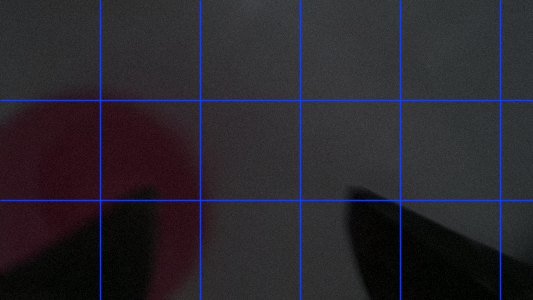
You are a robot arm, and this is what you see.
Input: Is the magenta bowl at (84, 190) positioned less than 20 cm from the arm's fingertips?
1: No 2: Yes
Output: 2
